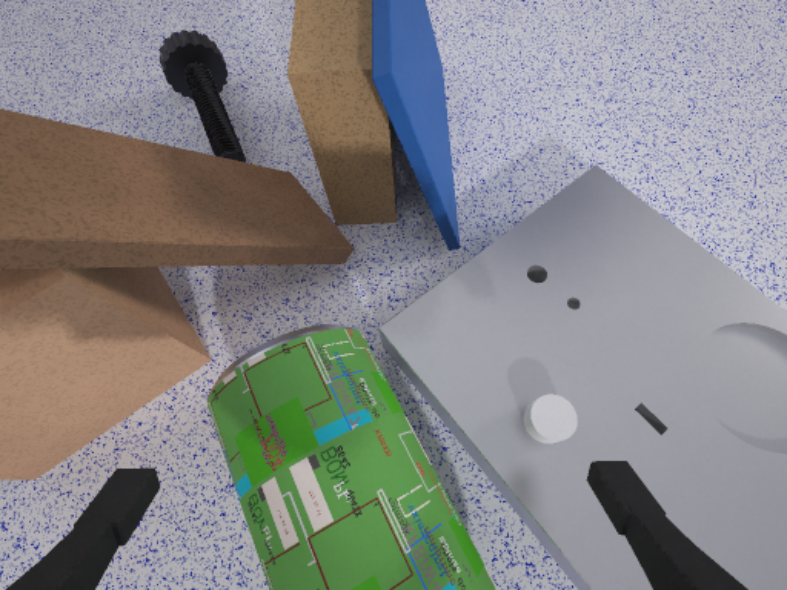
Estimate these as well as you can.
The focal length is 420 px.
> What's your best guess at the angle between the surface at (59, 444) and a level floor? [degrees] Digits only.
90
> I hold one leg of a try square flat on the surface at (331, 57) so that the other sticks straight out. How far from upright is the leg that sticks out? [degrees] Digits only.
0
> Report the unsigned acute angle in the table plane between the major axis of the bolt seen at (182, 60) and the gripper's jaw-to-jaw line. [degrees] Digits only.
66
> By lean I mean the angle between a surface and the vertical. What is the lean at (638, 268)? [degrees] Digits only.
90
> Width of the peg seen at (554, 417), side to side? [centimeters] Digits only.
1.6
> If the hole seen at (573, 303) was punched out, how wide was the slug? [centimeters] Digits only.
0.6
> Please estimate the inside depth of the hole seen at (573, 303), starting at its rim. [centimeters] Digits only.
0.5
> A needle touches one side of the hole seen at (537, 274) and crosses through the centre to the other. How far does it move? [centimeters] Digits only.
0.9
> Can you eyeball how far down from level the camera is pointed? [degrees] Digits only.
66
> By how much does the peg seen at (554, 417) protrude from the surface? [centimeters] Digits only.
1.2
